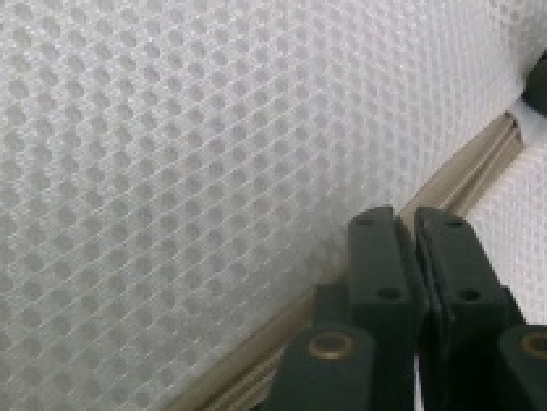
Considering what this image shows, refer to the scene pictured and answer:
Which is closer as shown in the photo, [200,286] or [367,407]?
[367,407]

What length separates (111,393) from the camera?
102 mm

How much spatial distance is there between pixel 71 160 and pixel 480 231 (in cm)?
9.9

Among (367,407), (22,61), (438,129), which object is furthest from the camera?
(438,129)

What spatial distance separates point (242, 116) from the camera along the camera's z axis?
0.122 metres

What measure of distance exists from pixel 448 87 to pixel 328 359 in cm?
10.7

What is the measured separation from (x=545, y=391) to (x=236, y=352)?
0.052m

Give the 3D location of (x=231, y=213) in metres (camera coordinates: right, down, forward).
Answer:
(-0.008, 0.002, 0.118)

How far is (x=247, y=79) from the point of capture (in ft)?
0.404

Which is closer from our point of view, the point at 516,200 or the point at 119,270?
the point at 119,270

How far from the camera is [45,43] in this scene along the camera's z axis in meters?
0.105

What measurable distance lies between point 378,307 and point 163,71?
6.5 centimetres

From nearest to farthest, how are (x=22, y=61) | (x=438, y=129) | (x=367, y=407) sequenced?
(x=367, y=407), (x=22, y=61), (x=438, y=129)

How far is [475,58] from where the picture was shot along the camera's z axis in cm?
16.0

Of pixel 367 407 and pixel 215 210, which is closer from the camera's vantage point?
pixel 367 407

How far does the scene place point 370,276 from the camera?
0.083 meters

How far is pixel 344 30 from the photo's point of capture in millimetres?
137

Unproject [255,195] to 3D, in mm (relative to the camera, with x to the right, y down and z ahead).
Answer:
(-3, -2, 121)

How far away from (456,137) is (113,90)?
0.292 ft

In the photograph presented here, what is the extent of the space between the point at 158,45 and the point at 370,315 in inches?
2.72

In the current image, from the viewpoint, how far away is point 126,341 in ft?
0.348

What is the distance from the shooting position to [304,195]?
12.5cm

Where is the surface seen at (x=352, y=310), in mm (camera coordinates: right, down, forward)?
(11, 14, 77)
